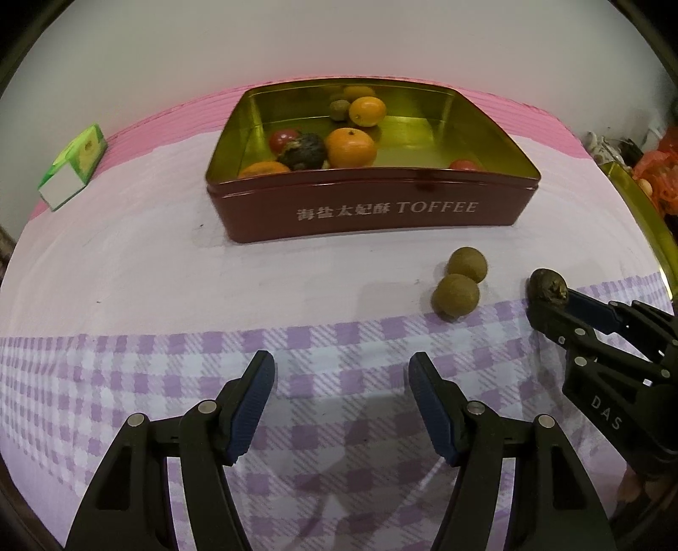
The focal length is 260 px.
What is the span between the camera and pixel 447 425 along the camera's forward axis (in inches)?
2.67

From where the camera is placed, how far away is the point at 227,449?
60 millimetres

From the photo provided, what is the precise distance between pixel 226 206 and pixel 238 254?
0.119 feet

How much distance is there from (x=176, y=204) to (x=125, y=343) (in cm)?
12.6

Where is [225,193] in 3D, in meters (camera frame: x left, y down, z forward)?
(0.064, -0.052, 0.129)

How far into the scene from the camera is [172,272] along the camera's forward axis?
15.5 centimetres

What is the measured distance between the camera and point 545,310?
12.4 centimetres

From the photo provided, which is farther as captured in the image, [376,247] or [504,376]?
[376,247]

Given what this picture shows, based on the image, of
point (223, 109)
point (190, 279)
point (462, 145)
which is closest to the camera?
point (190, 279)

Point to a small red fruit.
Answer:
(282, 139)

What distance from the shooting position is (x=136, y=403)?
11.1cm

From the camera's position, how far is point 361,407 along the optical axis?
0.393 feet

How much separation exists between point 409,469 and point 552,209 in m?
0.271

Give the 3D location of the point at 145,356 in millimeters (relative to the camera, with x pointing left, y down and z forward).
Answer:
(123, 44, 126)

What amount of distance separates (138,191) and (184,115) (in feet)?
0.599

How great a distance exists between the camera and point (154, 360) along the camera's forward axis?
4.95 inches

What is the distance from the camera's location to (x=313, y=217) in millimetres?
154

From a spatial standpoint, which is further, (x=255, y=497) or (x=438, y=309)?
(x=438, y=309)

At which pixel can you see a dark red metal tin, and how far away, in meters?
[373,208], 0.153 meters
